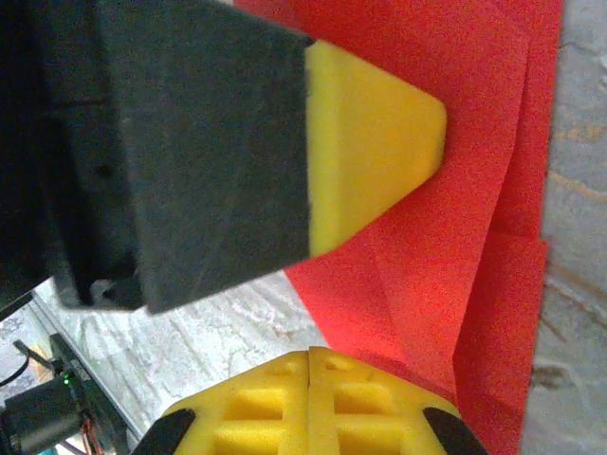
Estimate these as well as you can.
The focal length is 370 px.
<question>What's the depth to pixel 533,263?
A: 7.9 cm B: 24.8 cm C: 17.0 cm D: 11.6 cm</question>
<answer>A</answer>
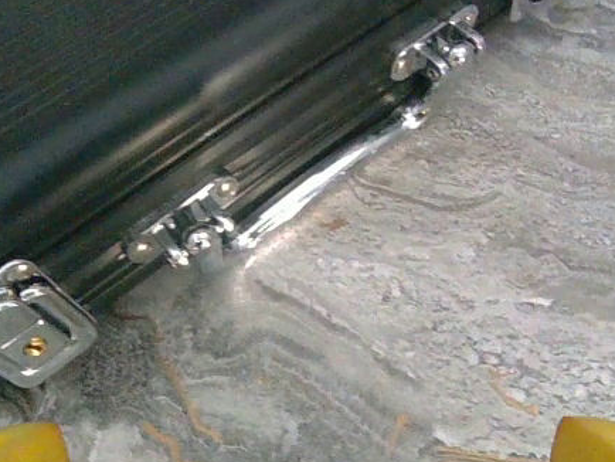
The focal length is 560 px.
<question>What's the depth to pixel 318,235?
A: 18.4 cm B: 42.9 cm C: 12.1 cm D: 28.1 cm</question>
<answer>A</answer>
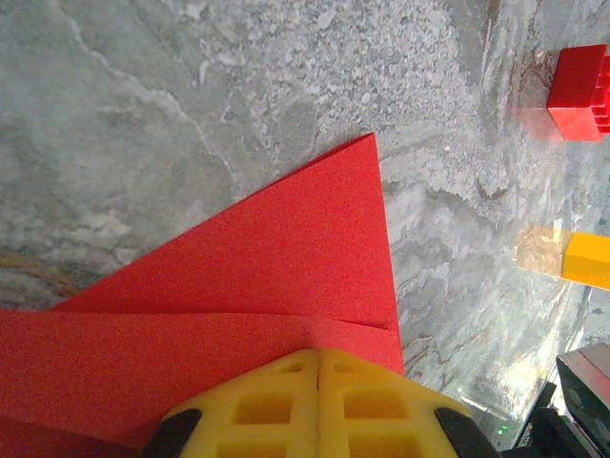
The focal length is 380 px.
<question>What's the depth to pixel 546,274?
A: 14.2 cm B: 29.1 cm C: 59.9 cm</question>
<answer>B</answer>
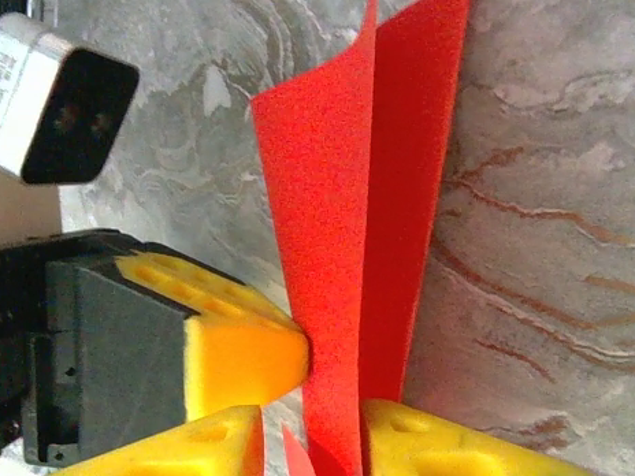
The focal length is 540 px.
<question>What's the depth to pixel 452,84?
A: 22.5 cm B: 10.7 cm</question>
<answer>B</answer>
